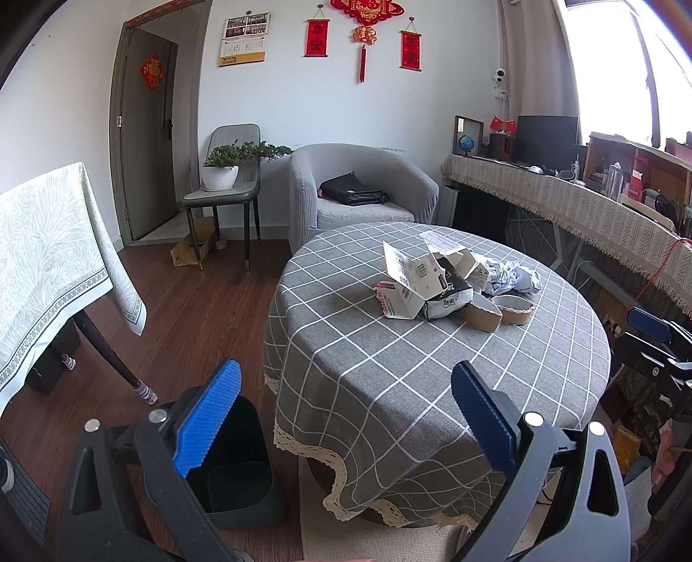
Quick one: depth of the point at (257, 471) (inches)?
About 20.2 in.

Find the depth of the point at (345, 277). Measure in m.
Around 0.327 m.

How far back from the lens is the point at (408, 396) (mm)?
178 mm, roughly.

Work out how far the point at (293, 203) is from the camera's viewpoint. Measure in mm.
Depth: 1124 mm.

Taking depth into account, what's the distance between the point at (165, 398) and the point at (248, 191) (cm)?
roughly 103.4 cm

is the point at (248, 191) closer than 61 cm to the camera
no

